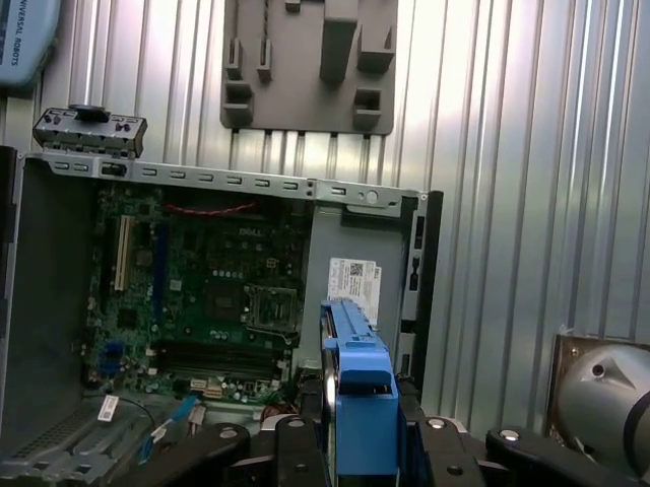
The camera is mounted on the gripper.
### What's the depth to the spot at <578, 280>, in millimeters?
497

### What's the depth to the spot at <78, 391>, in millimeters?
463

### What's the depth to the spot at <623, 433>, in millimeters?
408

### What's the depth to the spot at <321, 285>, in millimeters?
329

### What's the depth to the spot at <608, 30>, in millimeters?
496

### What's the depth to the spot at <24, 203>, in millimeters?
319

